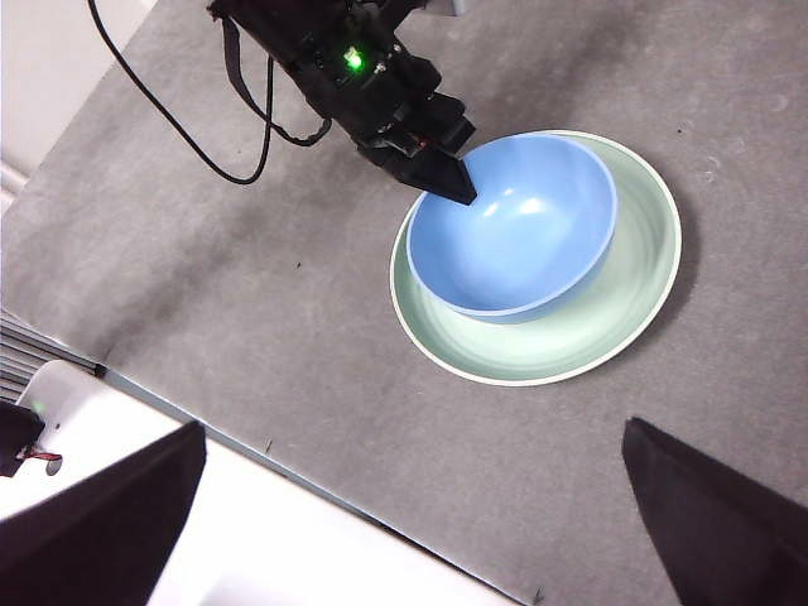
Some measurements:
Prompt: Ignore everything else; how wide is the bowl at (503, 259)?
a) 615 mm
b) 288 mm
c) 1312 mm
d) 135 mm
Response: d) 135 mm

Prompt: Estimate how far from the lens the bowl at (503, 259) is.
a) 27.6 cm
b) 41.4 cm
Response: b) 41.4 cm

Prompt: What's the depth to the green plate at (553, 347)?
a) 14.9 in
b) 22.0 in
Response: a) 14.9 in

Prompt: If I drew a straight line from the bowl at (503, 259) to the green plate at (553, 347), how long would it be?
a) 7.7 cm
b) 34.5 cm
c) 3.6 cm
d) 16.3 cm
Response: a) 7.7 cm

